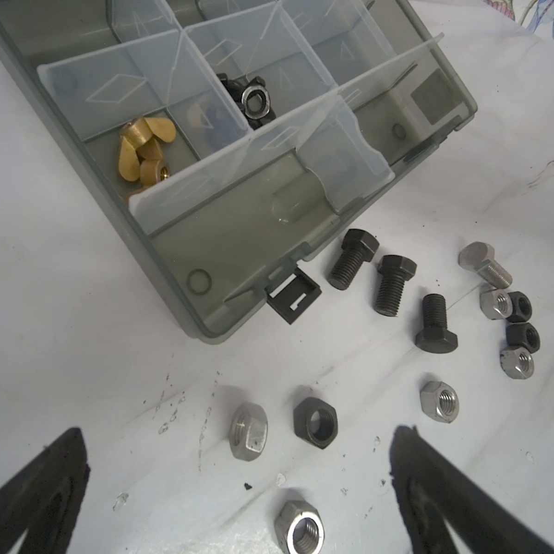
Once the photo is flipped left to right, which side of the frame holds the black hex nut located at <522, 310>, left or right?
Left
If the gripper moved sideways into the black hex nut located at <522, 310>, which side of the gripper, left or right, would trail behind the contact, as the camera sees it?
Left
